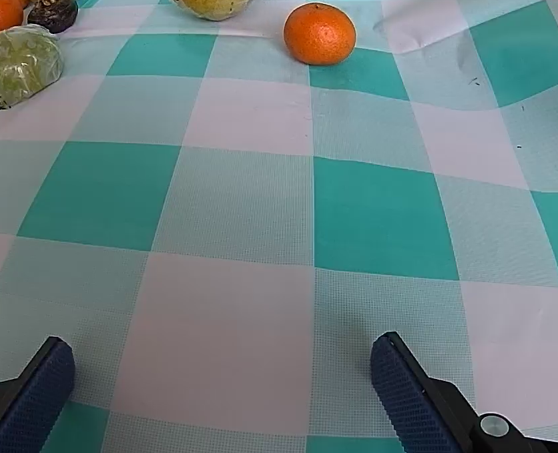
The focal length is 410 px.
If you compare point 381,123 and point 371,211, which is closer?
point 371,211

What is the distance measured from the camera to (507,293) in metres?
0.142

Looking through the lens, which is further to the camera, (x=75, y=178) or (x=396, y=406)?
(x=75, y=178)

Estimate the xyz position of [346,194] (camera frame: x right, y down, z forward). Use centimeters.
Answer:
(2.8, -1.3, 16.5)

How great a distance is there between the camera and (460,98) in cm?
21.9

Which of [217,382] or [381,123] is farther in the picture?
[381,123]

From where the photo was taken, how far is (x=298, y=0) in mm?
274

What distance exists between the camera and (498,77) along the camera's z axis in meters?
0.207

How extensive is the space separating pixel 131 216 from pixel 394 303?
10.1cm

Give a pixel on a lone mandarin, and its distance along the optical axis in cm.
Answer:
[320, 33], 20.5 cm

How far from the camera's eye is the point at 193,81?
20.6cm

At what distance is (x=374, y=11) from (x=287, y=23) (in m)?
0.092

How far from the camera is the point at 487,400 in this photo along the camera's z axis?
116 mm

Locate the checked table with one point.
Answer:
(221, 218)

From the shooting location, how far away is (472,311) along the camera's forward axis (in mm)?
136

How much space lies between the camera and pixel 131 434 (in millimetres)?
100

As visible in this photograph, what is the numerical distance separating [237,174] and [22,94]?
136mm

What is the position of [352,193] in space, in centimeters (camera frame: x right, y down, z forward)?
(3.0, -1.4, 16.6)

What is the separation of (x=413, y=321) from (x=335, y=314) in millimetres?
28
